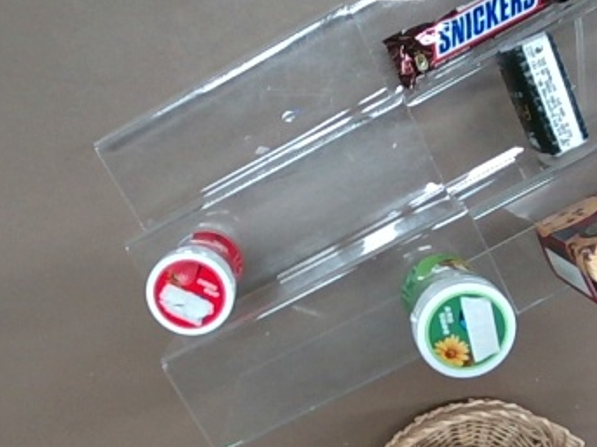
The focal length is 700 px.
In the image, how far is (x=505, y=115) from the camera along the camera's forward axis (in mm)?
566

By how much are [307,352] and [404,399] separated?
14.4 centimetres

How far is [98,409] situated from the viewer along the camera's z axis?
620 millimetres

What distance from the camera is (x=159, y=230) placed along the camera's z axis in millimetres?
582

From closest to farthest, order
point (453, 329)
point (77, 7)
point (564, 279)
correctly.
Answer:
point (453, 329), point (564, 279), point (77, 7)

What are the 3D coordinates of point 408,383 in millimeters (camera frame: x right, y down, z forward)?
(98, 144, 607)

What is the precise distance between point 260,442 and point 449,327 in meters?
0.31

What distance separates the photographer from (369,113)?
56.3 cm

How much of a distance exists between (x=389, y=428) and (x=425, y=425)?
0.04 m

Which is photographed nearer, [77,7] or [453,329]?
[453,329]

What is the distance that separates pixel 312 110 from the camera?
1.858ft

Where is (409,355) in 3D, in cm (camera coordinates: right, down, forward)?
(8.0, 9.6, 49.0)

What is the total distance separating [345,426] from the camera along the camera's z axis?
0.61 metres

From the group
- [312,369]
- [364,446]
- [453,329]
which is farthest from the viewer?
[364,446]

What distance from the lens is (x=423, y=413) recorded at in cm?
60.8

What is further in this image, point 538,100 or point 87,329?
point 87,329

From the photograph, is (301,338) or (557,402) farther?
(557,402)

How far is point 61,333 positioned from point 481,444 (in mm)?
384

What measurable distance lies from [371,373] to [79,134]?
0.30 m

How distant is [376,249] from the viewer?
0.51 meters

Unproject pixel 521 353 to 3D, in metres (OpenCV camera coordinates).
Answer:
(0.198, 0.116, 0.600)

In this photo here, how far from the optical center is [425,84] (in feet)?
1.78

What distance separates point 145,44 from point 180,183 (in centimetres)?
11.2
